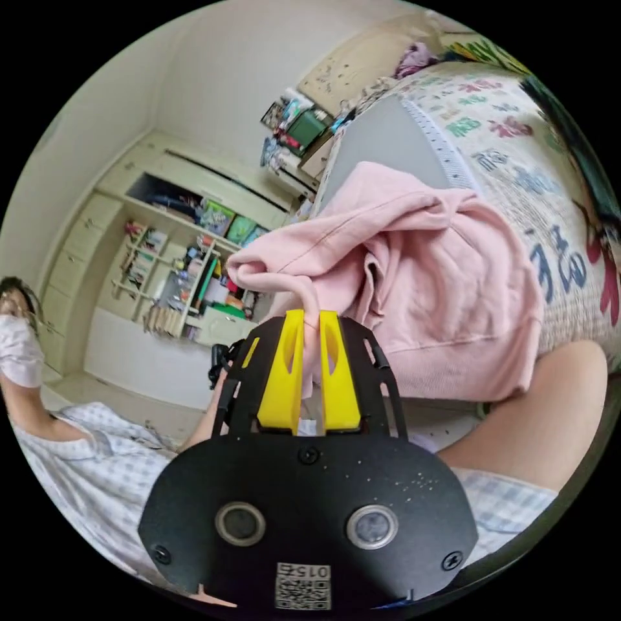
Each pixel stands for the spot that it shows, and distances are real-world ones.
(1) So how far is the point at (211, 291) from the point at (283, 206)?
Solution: 151.9 cm
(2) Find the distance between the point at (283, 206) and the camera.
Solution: 232.1 cm
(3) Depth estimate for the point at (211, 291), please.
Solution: 204.0 cm
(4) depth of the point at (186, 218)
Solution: 165.9 cm
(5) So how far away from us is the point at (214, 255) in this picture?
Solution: 191.3 cm
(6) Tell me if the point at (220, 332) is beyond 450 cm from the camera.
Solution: No
